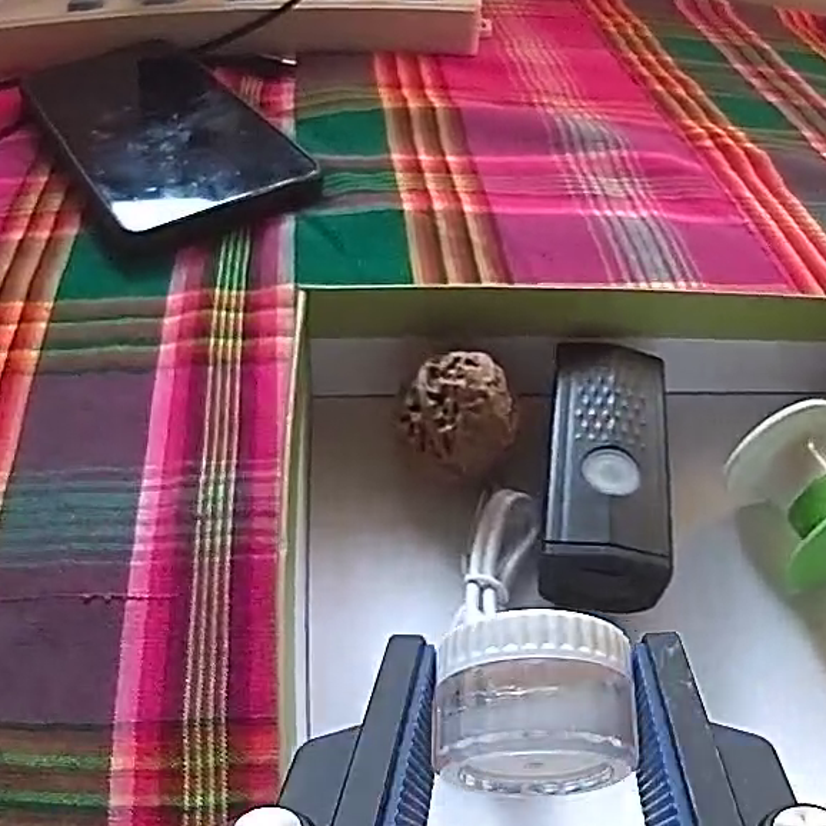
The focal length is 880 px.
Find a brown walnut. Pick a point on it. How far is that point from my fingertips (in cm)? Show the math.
Where the fingertips would meet: at (529, 667), depth ≈ 13.1 cm
Brown walnut: at (458, 396), depth ≈ 19.1 cm
Forward = object depth - fingertip depth = 19.1 - 13.1 = 6.0 cm
Right of the fingertips ≈ -1.6 cm
Down from the fingertips ≈ -4.4 cm
Total distance = √(forward² + right² + down²) = √(6.0² + (-1.6)² + (-4.4)²) = 7.6 cm
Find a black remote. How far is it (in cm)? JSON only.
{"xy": [605, 475], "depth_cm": 18.6}
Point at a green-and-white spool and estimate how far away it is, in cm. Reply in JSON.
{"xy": [819, 496], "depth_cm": 18.8}
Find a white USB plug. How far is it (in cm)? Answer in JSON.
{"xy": [498, 546], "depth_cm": 18.6}
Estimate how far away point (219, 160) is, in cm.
28.2
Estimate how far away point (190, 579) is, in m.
0.181
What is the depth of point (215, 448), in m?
0.208
